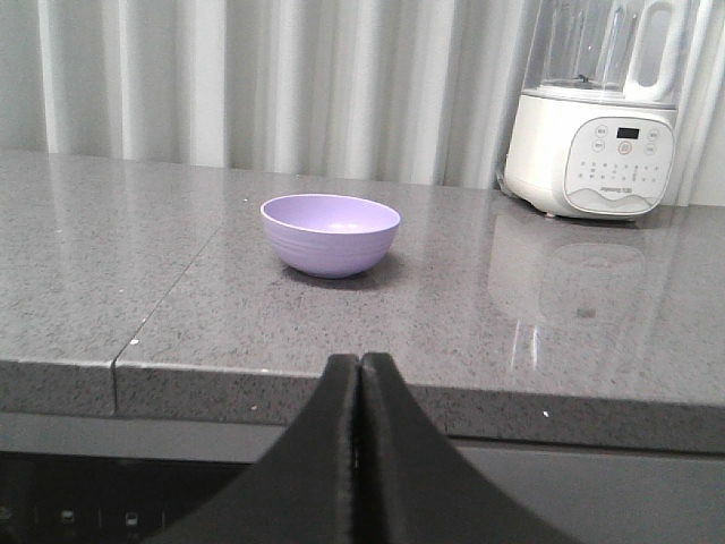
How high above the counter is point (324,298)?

Its height is 0.0 cm.

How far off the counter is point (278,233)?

Its height is 4.7 cm.

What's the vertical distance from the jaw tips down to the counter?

The tips are 13.5 cm up.

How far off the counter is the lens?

It's 20.3 cm up.

